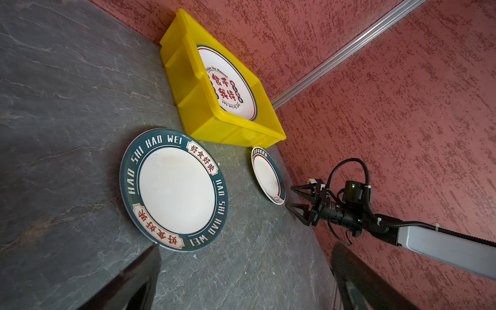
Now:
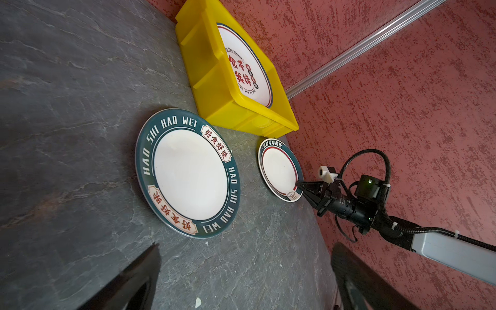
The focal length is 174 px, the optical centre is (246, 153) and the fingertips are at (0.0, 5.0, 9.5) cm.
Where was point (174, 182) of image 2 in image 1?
[160, 199]
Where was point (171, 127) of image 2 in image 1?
[156, 146]
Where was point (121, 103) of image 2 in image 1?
[106, 127]
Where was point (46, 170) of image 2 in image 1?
[32, 197]
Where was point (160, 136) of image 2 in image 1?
[145, 156]
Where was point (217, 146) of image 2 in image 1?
[204, 160]
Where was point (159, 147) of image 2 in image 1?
[144, 166]
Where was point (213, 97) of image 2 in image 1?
[196, 114]
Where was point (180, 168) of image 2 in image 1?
[166, 184]
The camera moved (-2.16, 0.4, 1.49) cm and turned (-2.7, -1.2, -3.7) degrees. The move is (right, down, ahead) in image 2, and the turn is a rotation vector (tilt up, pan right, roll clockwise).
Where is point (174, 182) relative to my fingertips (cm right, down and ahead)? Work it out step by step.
In image 1: (160, 199)
Lens distortion: small
With the camera's turn undone = (160, 199) rotated by (2.7, 1.2, 3.7) degrees = (163, 185)
Parallax in x = 163 − 174 = -11 px
Pixels from centre = 163 − 246 = -83 px
Depth = (focal length × move right − pixels from centre × move ahead) ÷ parallax = (174 × (-2.16) − (-83) × 1.49) ÷ (-11) = (-375.84 − (-123.67)) ÷ (-11) = -252.17 ÷ (-11) = 22.9 cm
Right of the camera ≈ -9.5 cm
Down from the camera ≈ 3.6 cm
Offset = (right, down, depth) − fingertips = (-9.5, 3.6, 22.9) − (0.0, 5.0, 9.5) = (-9.5, -1.4, 13.4) cm
Between the fingers? no
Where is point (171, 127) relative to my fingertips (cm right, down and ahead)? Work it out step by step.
In image 1: (156, 146)
Lens distortion: small
With the camera's turn undone = (156, 146) rotated by (2.7, 1.2, 3.7) degrees = (161, 132)
Parallax in x = 161 − 171 = -10 px
Pixels from centre = 161 − 246 = -85 px
Depth = (focal length × move right − pixels from centre × move ahead) ÷ parallax = (174 × (-2.16) − (-85) × 1.49) ÷ (-10) = (-375.84 − (-126.65)) ÷ (-10) = -249.19 ÷ (-10) = 24.9 cm
Right of the camera ≈ -10.7 cm
Down from the camera ≈ -3.5 cm
Offset = (right, down, depth) − fingertips = (-10.7, -3.5, 24.9) − (0.0, 5.0, 9.5) = (-10.7, -8.5, 15.4) cm
Between the fingers? no
